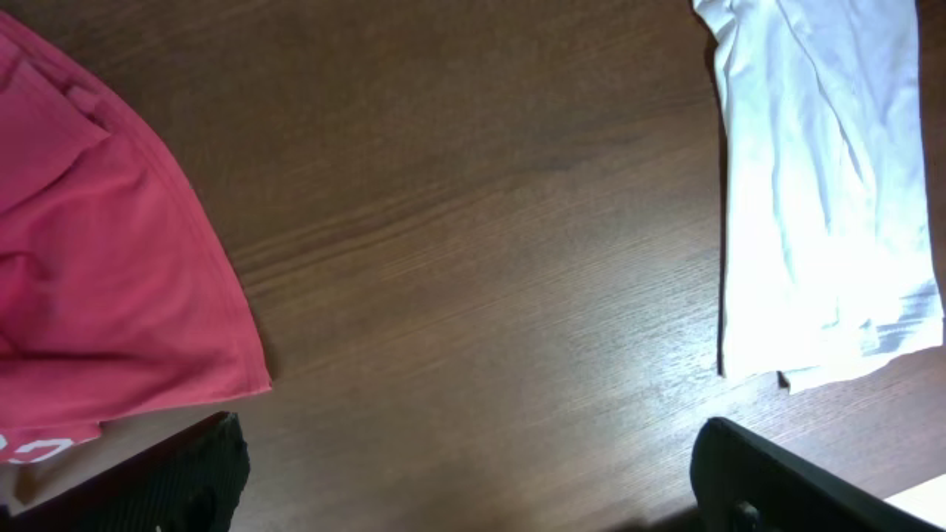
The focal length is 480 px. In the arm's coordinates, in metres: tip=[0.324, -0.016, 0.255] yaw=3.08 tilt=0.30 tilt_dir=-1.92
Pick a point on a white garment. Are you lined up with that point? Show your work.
White garment: pixel (832, 308)
Where the gripper would land: (440, 261)
Offset right in the picture ≈ 0.313 m
Offset up in the picture ≈ -0.039 m
Picture right, in the arm's axes = (cos(yaw), sin(yaw)) = (cos(3.08), sin(3.08)) = (-0.998, 0.062)
Picture up, in the arm's axes = (-sin(yaw), cos(yaw)) = (-0.062, -0.998)
Move = offset right × picture right + offset up × picture up = 0.313 × (-0.998, 0.062) + (-0.039) × (-0.062, -0.998) = (-0.310, 0.058) m
Target = tip + move = (0.324, -0.016) + (-0.310, 0.058) = (0.014, 0.042) m
Length of the move = √((-0.310)² + 0.058²) = 0.315 m
Lined up (within 0.02 m)? 0.315 ≥ 0.02, so no
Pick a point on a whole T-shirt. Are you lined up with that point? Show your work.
Whole T-shirt: pixel (129, 339)
Where the gripper would land: (440, 261)
Offset right in the picture ≈ -0.222 m
Offset up in the picture ≈ -0.053 m
Picture right, in the arm's axes = (cos(yaw), sin(yaw)) = (cos(3.08), sin(3.08)) = (-0.998, 0.062)
Picture up, in the arm's axes = (-sin(yaw), cos(yaw)) = (-0.062, -0.998)
Move = offset right × picture right + offset up × picture up = -0.222 × (-0.998, 0.062) + (-0.053) × (-0.062, -0.998) = (0.225, 0.039) m
Target = tip + move = (0.324, -0.016) + (0.225, 0.039) = (0.549, 0.023) m
Length of the move = √(0.225² + 0.039²) = 0.228 m
Lined up (within 0.02 m)? 0.228 ≥ 0.02, so no
